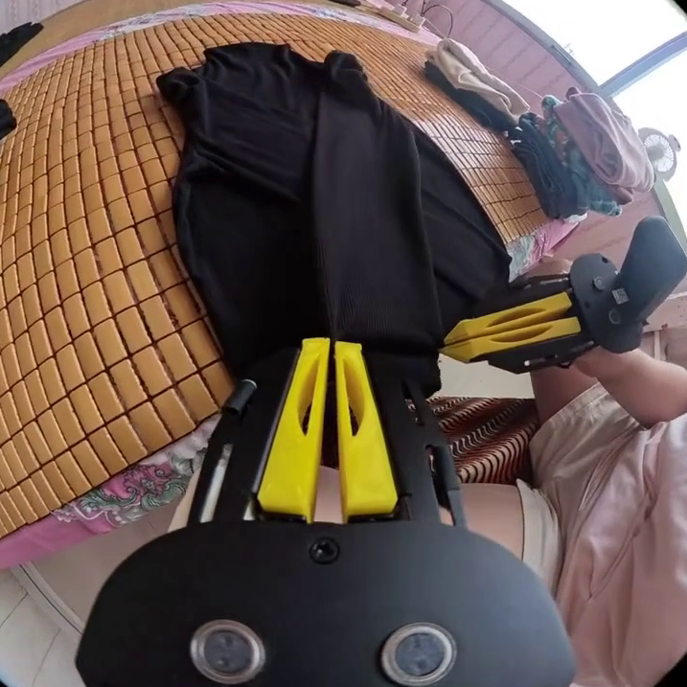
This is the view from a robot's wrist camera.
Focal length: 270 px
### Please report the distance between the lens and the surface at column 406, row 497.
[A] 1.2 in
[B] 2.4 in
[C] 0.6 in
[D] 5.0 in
B

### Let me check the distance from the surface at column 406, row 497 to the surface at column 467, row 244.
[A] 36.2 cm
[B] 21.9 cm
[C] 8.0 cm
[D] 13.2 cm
A

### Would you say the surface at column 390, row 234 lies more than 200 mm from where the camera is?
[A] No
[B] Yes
B

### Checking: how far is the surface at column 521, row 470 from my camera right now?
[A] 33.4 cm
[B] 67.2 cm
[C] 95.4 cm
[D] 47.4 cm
A

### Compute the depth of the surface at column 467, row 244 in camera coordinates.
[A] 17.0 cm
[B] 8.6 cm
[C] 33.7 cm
C

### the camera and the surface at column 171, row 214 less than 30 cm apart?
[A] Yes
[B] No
A

